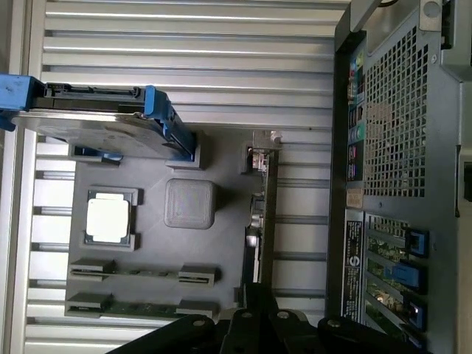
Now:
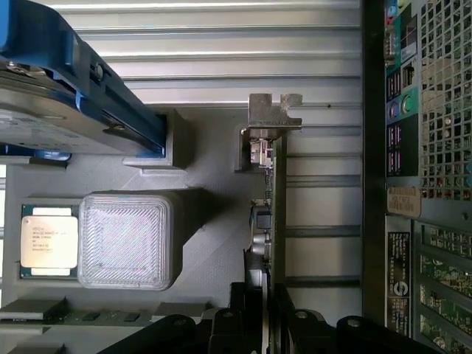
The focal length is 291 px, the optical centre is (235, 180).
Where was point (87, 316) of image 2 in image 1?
[131, 271]
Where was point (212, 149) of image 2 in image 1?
[224, 156]
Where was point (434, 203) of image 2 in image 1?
[369, 198]
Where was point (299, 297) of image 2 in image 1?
[282, 267]
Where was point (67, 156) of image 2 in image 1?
[120, 157]
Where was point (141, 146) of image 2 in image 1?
[179, 153]
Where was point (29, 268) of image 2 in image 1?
[92, 236]
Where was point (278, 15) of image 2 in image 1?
[276, 61]
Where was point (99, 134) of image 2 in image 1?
[158, 146]
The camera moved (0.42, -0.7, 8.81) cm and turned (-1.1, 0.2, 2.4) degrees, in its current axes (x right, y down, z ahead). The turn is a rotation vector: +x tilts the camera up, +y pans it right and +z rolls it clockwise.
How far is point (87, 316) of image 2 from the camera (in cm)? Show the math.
Same point in image 1: (131, 271)
Lens distortion: small
With the camera's turn undone = (131, 271) rotated by (1.1, -0.2, -2.4) degrees = (134, 269)
Disparity in x = 134 − 87 = 47 px
Pixels from centre = 134 − 235 = -101 px
Depth = (focal length × move right − pixels from centre × move ahead) / disparity = (291 × 0.42 − (-101) × 8.81) / 47 = (122.22 − (-889.81)) / 47 = 1012.03 / 47 = 21.5 cm
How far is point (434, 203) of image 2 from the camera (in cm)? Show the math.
Same point in image 1: (369, 198)
Lens distortion: small
With the camera's turn undone = (369, 198) rotated by (1.1, -0.2, -2.4) degrees = (368, 187)
Disparity in x = 368 − 434 = -66 px
Pixels from centre = 368 − 235 = 133 px
Depth = (focal length × move right − pixels from centre × move ahead) / disparity = (291 × 0.42 − 133 × 8.81) / (-66) = (122.22 − 1171.73) / (-66) = -1049.51 / (-66) = 15.9 cm
